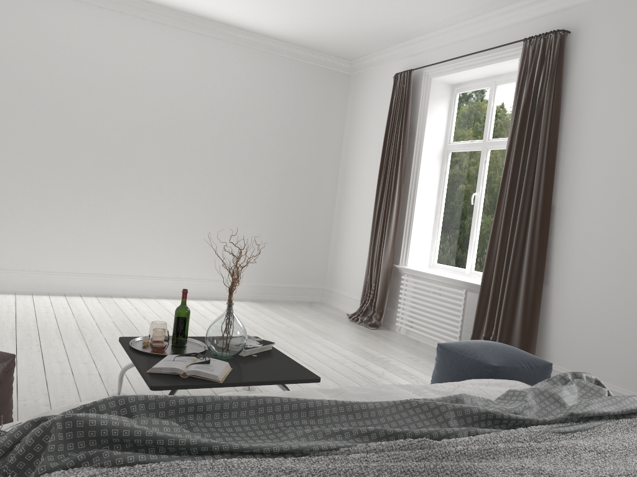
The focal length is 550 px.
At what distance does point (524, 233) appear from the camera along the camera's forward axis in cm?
424

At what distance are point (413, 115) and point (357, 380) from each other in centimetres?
307

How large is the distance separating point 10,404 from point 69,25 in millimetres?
4289

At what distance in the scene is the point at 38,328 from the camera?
4129 mm

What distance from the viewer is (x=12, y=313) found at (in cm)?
448

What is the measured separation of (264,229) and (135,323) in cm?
223

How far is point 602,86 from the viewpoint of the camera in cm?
390

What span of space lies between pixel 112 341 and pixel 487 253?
2976 mm

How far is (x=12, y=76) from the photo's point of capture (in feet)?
16.9

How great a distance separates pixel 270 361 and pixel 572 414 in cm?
158

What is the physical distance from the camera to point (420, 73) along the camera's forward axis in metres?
5.70

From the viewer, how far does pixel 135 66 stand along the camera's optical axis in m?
5.67

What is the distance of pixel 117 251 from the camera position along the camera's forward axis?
18.9ft

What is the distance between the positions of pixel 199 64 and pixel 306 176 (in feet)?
5.85

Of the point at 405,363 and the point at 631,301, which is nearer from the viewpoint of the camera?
the point at 631,301

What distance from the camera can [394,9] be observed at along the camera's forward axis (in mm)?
4979

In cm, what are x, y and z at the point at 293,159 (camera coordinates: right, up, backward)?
(-30, 95, -664)

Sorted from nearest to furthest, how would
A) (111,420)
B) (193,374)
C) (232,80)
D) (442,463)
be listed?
(111,420)
(442,463)
(193,374)
(232,80)

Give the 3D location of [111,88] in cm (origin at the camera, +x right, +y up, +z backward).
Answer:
(-210, 152, -558)

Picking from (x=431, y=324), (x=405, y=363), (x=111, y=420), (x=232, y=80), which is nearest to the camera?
(x=111, y=420)

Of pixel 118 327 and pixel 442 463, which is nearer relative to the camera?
pixel 442 463

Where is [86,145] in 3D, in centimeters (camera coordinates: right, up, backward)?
(-233, 93, -552)

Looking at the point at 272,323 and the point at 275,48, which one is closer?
the point at 272,323
